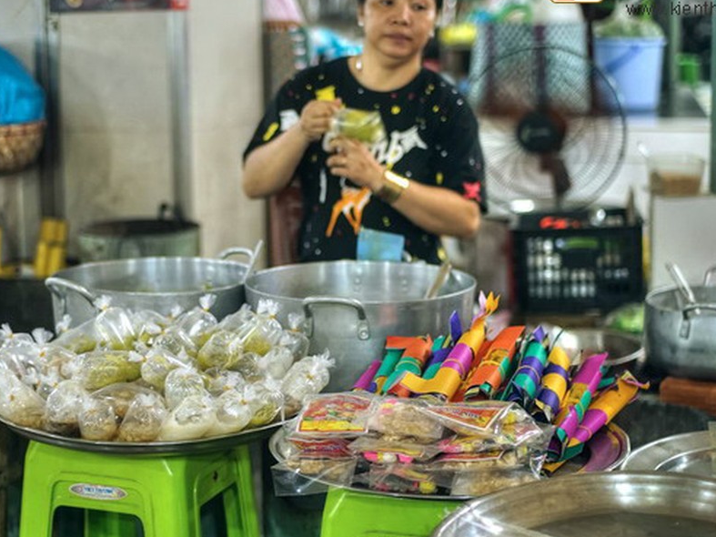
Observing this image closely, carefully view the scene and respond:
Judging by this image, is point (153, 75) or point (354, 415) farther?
point (153, 75)

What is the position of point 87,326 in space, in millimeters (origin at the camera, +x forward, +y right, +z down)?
(2544, -536, 114)

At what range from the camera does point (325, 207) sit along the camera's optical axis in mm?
3313

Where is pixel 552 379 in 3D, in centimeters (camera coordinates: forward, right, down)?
(228, 34, 19)

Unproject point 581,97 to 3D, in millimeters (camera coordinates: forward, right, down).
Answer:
(4831, 825, -629)

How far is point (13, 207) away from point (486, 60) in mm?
2122

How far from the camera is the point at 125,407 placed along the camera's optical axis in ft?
7.39

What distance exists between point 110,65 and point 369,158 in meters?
1.92

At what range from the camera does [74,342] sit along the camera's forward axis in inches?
99.1

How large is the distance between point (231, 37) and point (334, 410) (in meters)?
3.15

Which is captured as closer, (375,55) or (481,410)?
(481,410)

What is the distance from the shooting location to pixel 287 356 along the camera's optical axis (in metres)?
2.41

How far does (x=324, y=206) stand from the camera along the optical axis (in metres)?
3.32

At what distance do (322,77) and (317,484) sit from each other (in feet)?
5.01

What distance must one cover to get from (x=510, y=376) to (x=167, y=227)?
260 cm

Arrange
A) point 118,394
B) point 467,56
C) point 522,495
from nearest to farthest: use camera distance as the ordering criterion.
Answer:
point 522,495 < point 118,394 < point 467,56

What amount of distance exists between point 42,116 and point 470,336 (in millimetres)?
2553

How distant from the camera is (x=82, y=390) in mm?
2270

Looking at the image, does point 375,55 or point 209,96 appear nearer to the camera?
point 375,55

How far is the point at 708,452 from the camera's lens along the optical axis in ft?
7.59

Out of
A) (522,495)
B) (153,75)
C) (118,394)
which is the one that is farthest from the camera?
(153,75)

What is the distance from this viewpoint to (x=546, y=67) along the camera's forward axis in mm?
4805

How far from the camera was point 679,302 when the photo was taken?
123 inches
